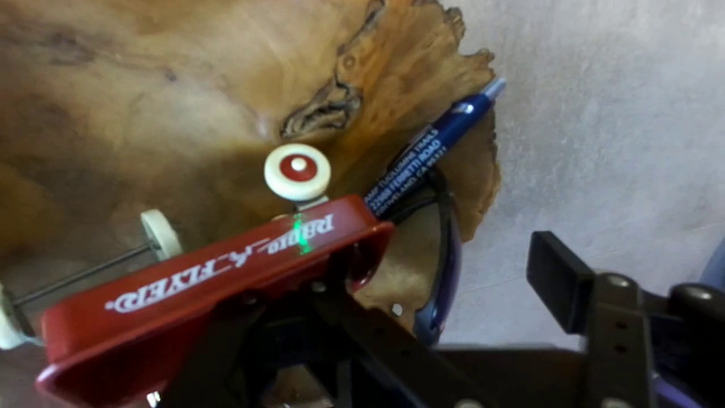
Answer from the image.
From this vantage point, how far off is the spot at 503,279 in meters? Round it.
0.30 m
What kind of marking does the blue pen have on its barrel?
White printed lettering.
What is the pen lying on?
The pen is lying on a brown wooden surface with an irregular edge.
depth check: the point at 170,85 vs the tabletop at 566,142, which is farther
the tabletop
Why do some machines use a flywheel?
A flywheel stores rotational energy, which helps keep a machine's speed steady.
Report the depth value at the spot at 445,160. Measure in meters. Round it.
0.18 m
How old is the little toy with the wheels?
Can't tell from the photo.
